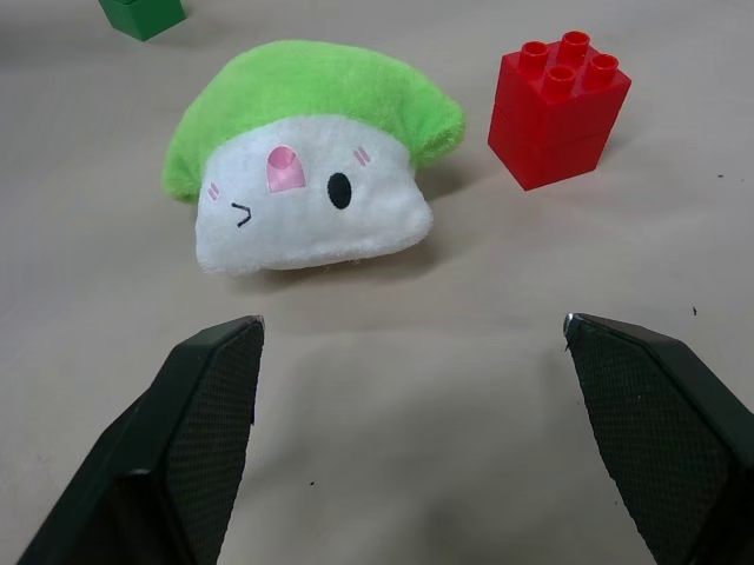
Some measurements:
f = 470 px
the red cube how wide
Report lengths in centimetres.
4.4 cm

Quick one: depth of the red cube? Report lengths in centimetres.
15.1 cm

